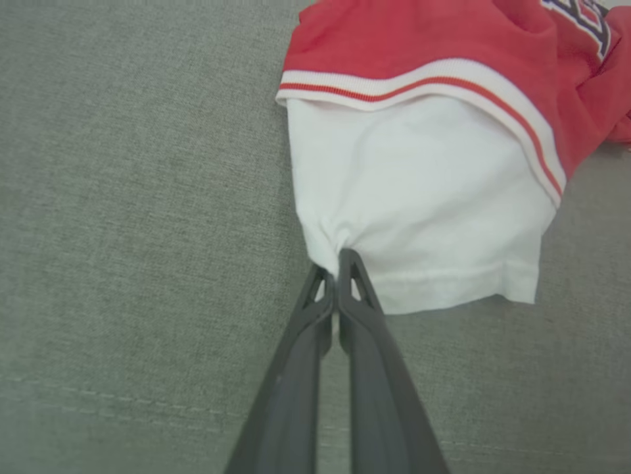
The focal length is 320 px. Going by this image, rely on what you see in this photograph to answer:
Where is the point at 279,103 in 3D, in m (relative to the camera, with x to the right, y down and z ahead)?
(-0.018, -0.065, 0.157)

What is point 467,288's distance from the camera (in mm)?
135

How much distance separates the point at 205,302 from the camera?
120 mm

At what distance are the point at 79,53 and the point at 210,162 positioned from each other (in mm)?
86

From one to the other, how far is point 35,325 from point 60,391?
0.024 m

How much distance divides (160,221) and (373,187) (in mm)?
84

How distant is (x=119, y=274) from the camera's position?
11.7 cm

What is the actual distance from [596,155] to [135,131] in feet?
0.929

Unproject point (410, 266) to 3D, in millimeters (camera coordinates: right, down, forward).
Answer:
(39, 12, 128)

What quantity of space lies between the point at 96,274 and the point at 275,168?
0.081 meters

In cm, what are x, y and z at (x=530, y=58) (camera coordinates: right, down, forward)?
(9.2, -7.7, 13.1)

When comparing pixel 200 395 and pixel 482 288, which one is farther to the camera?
pixel 482 288

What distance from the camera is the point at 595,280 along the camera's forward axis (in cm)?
16.1

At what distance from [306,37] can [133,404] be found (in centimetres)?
17.3

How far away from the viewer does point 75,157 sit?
0.429ft

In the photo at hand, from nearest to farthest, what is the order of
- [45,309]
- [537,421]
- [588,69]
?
[45,309], [537,421], [588,69]

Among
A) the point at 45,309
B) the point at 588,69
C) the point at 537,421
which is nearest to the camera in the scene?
the point at 45,309

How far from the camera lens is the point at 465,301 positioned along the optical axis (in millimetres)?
137

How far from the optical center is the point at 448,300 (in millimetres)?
135

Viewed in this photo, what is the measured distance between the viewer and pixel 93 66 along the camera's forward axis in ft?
0.495

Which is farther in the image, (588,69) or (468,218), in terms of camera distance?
(588,69)

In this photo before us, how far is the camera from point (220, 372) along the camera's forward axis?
115mm

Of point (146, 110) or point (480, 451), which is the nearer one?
point (480, 451)
